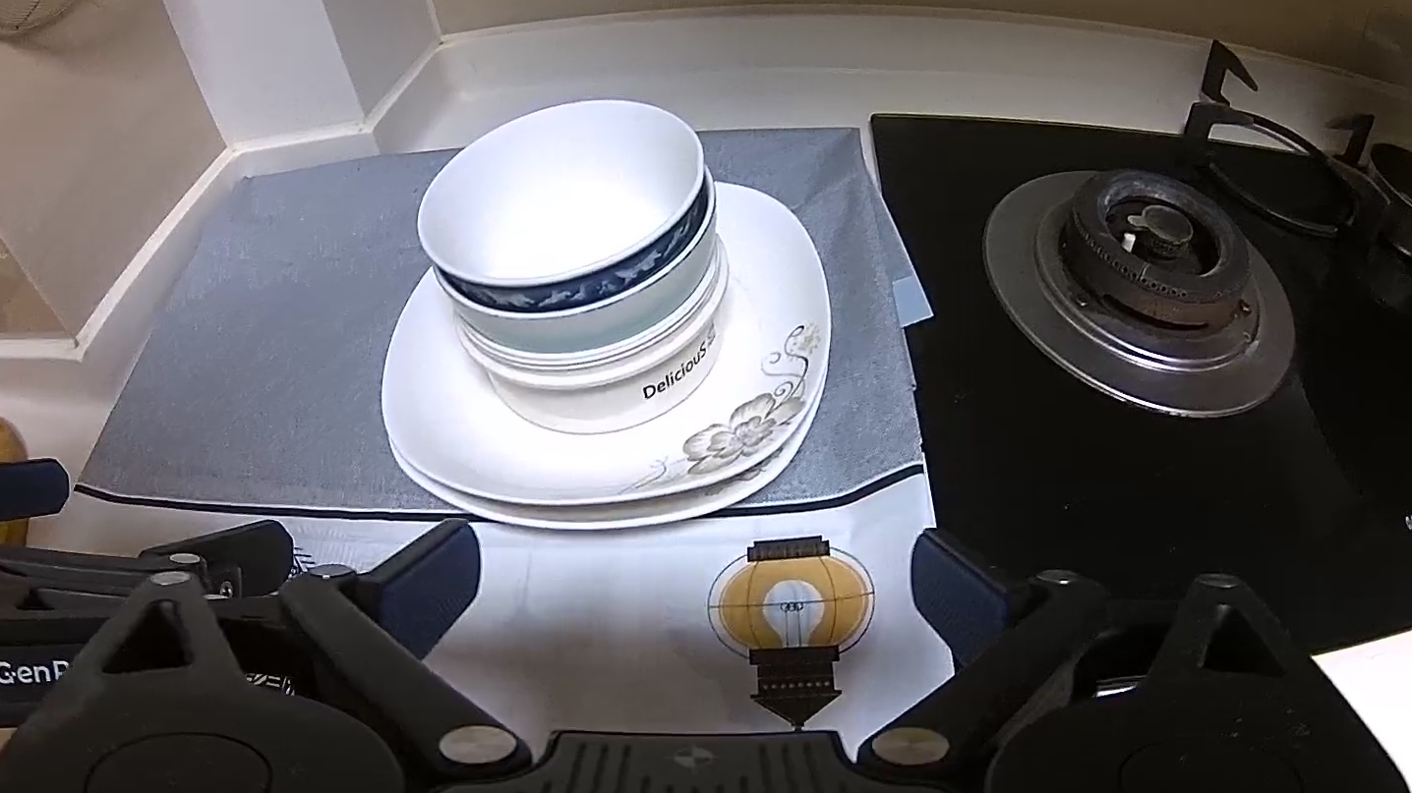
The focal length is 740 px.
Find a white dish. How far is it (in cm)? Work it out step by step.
Position in the image: (563, 191)
Endpoints: (420, 236), (701, 149)
Size in pixels = sqrt((701 - 420)**2 + (236 - 149)**2) = 294 px
Actual size ~ 11.7 cm
Distance from the camera = focal length * actual size / size in pixels = 740 * 11.7 / 294 = 29.4 cm
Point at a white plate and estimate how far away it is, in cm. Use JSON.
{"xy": [443, 413], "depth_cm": 31.3}
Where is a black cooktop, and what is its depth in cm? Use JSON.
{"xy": [1312, 492], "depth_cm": 26.4}
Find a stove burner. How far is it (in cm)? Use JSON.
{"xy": [1132, 280], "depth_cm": 32.4}
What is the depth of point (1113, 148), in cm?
46.3
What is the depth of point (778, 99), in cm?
53.8
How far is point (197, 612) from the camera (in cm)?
7.1
